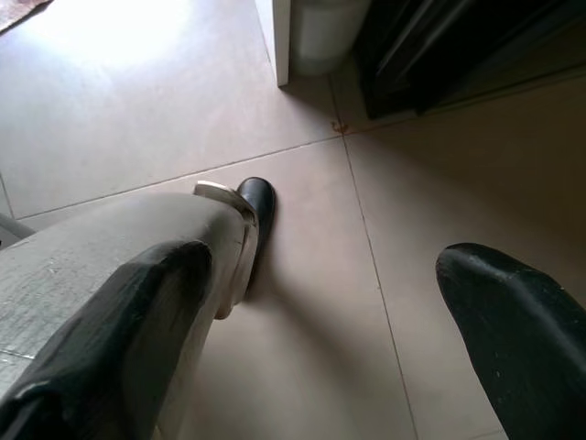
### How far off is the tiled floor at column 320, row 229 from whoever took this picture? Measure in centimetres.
around 63.7cm

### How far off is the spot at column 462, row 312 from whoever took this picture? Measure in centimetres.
around 9.2cm

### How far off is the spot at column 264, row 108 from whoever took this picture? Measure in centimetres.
around 62.6cm

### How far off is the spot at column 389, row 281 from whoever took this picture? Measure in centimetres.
around 64.3cm

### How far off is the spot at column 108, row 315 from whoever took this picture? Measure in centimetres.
around 6.3cm

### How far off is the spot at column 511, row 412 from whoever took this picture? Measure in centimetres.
around 7.4cm

